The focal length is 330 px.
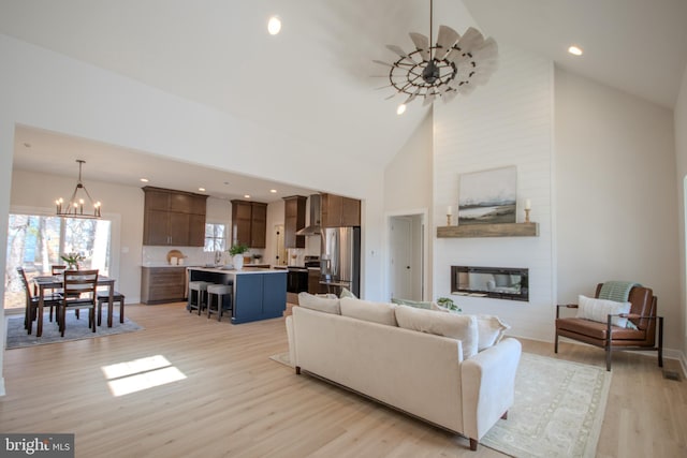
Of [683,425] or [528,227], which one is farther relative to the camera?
[528,227]

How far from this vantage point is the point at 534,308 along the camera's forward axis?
5.00 metres

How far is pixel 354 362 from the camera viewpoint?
285 centimetres

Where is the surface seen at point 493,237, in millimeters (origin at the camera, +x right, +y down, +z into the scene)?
(2416, 139, 5363)

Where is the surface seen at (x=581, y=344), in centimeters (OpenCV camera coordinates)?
(337, 165, 472)

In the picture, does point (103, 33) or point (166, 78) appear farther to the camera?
point (166, 78)

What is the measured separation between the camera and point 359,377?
9.28 feet

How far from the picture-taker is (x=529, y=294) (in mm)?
5031

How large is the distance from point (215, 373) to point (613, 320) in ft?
14.7

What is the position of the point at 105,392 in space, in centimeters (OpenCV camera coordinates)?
(-213, 146, 297)

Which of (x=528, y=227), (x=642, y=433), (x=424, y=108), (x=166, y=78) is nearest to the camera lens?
(x=642, y=433)

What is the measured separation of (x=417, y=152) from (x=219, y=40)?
4.18m

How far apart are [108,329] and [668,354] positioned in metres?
7.78

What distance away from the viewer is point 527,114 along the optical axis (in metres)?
5.15

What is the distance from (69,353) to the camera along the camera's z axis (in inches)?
159

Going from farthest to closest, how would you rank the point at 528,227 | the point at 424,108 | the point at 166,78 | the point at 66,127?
the point at 424,108
the point at 528,227
the point at 166,78
the point at 66,127

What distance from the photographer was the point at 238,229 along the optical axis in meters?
9.72

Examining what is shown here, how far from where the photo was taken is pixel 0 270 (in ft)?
9.14

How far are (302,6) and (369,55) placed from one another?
1214 mm

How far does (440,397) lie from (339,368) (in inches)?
38.9

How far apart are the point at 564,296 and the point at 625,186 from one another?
1.72 metres

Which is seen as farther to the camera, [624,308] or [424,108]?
[424,108]

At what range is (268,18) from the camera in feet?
12.0
